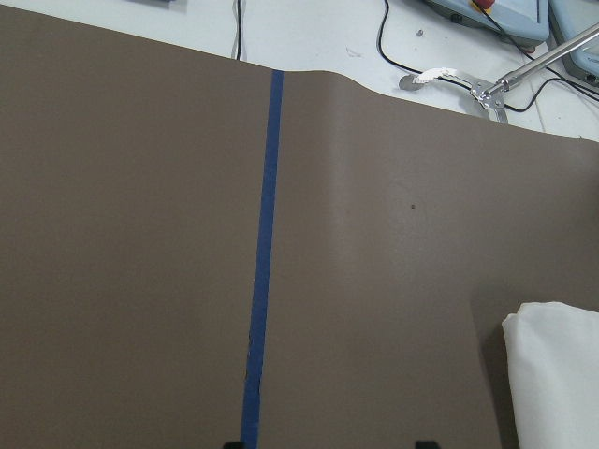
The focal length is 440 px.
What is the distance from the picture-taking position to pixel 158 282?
10.79 inches

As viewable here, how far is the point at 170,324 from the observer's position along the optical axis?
0.869ft

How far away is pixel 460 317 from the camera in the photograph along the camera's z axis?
0.323 m

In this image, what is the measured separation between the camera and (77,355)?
0.800 ft

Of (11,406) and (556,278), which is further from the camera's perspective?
(556,278)

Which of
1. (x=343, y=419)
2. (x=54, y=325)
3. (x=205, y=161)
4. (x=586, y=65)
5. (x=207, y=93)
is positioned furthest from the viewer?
(x=586, y=65)

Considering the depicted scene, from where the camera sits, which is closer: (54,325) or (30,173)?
(54,325)

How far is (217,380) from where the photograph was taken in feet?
0.847

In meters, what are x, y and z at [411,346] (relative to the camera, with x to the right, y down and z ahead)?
(0.077, 0.083, 0.302)

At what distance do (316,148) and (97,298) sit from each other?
197 mm

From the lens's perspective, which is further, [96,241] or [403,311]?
[403,311]

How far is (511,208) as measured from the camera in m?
0.387

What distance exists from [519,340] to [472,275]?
58 millimetres

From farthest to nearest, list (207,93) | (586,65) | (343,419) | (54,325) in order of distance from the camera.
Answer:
(586,65)
(207,93)
(343,419)
(54,325)

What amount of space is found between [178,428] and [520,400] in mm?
231

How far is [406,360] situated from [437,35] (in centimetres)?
53.5

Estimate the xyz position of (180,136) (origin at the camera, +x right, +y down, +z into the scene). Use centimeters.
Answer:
(-9.0, -6.8, 32.6)

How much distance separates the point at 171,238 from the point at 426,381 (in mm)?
196

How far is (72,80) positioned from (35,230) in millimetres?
123

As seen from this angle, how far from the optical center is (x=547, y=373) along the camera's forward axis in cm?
32.0

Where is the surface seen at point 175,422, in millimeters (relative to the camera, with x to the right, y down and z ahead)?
(-69, 109, 242)

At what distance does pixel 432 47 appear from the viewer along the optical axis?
634 mm

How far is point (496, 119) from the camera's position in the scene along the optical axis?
0.580 metres
